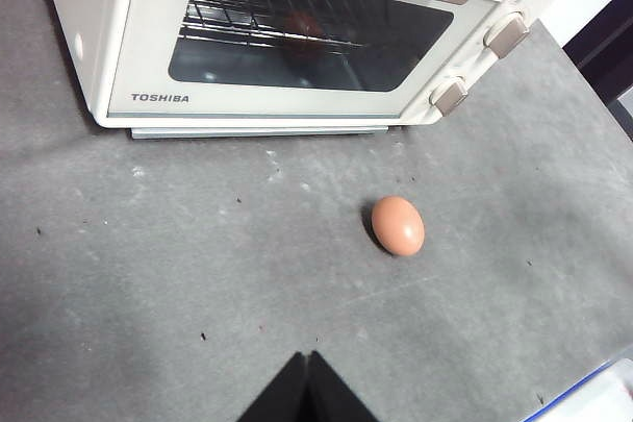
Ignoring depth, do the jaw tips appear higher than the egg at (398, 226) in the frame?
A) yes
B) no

B)

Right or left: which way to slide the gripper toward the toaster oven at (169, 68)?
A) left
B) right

A)

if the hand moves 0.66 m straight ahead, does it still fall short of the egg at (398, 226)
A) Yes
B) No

B)

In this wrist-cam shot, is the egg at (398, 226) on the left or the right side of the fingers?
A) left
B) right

B)

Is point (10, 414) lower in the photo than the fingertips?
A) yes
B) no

A)

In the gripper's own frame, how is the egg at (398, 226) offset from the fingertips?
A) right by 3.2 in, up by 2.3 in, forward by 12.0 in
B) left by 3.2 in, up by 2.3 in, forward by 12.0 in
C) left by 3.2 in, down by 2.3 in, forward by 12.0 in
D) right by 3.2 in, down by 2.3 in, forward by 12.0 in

D)

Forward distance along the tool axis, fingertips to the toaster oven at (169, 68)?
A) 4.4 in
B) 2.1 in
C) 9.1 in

C)

